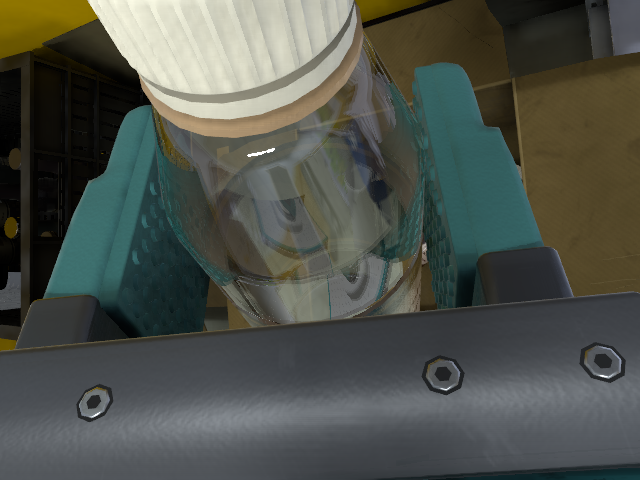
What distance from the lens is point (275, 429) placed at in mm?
62

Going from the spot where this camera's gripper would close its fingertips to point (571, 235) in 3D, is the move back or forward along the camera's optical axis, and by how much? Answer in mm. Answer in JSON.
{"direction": "forward", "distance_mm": 460}

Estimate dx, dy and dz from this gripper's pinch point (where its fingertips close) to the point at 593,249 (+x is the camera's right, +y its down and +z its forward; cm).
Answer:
(30.0, 3.2, 44.9)

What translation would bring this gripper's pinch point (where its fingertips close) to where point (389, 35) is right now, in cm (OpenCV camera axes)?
(9.9, -25.7, 60.0)

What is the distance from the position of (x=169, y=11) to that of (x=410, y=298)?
96 millimetres

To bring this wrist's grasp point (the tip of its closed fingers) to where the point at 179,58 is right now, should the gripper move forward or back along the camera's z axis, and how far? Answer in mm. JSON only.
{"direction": "back", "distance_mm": 69}

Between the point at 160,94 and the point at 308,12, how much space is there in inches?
0.92

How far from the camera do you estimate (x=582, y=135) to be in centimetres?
58.4

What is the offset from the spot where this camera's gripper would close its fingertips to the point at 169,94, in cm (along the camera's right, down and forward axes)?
(-1.6, 0.3, -6.0)

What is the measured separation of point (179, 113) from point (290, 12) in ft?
0.076

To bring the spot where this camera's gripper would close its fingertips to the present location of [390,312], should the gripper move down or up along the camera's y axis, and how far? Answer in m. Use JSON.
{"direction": "down", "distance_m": 0.039}

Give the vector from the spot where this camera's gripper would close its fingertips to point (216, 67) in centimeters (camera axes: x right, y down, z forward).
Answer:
(-0.8, 0.2, -6.7)

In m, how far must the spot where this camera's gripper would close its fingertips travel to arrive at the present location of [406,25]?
0.659

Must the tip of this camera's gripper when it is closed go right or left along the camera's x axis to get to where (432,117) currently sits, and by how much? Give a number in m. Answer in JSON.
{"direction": "right", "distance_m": 0.025}

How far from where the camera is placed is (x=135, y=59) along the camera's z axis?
2.58 inches

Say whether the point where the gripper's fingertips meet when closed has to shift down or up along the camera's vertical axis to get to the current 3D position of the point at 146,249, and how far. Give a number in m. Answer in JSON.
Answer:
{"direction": "down", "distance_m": 0.024}

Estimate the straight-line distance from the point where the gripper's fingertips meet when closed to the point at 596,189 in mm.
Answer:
541

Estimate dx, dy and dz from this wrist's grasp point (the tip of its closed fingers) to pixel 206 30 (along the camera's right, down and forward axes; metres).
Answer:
(-0.008, 0.000, -0.072)

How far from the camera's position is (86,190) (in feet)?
0.339

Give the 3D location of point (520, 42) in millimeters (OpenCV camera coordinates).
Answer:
(317, -313, 846)
